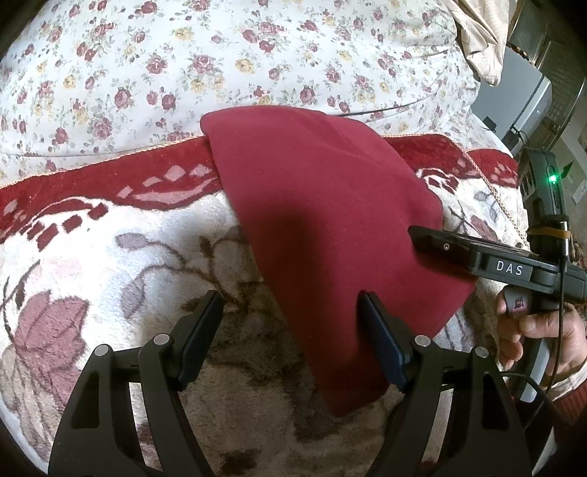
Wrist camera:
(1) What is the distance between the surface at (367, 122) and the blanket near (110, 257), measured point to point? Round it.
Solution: ~16 in
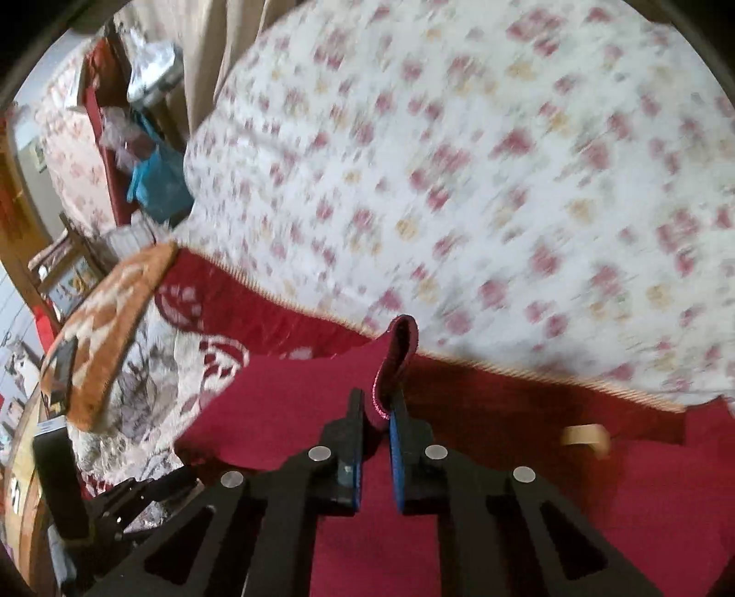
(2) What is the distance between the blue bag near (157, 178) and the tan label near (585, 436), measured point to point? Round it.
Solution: ~41 in
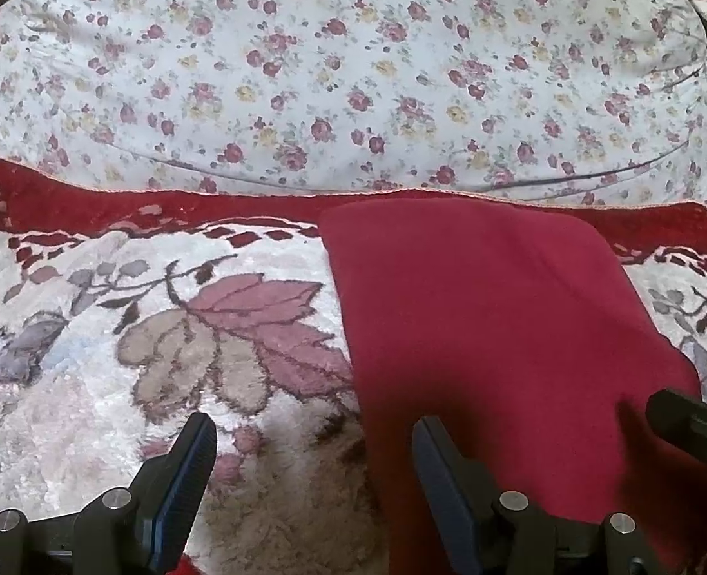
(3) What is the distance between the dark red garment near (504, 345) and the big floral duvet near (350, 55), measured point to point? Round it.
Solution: ~17 in
